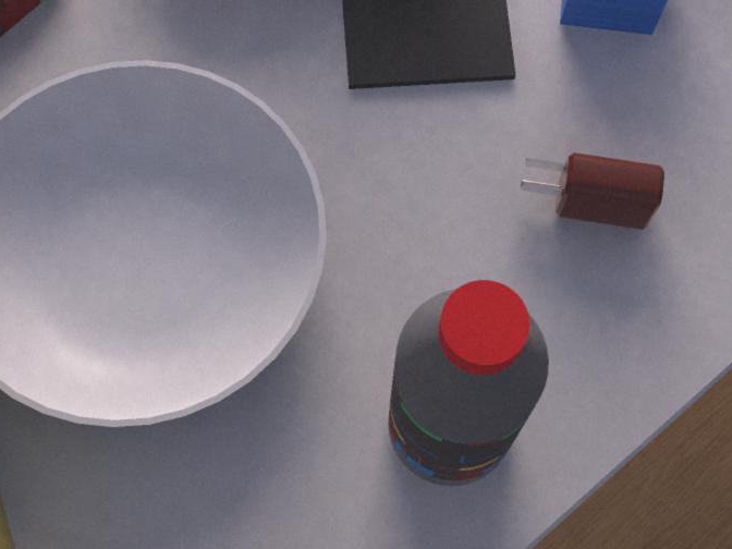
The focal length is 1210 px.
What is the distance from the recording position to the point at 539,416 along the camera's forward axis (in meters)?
0.56

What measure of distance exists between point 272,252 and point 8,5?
0.19 metres

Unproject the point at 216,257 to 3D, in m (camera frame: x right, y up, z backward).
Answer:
(-0.071, 0.008, -0.577)

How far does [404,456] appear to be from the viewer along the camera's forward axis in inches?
20.97

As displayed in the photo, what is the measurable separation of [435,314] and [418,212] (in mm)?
158

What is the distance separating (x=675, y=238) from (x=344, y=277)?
161 millimetres

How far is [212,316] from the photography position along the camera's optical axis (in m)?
0.57

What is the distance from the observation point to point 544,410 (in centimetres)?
55.8

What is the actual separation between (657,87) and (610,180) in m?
0.09

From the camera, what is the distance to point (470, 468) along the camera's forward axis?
1.662ft

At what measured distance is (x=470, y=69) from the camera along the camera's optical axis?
61.1 centimetres

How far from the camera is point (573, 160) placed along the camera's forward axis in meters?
0.56

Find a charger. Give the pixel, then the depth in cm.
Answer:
(602, 190), 55.5 cm

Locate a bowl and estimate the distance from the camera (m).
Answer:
[129, 243], 0.579 m

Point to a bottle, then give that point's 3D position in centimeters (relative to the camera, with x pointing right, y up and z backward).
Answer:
(465, 381), at (3.5, -3.7, -42.3)

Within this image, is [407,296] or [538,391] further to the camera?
[407,296]

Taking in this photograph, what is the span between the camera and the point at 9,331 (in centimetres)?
55.1

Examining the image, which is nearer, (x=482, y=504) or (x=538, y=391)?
(x=538, y=391)

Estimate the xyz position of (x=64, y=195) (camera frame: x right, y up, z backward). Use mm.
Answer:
(-145, 38, -585)
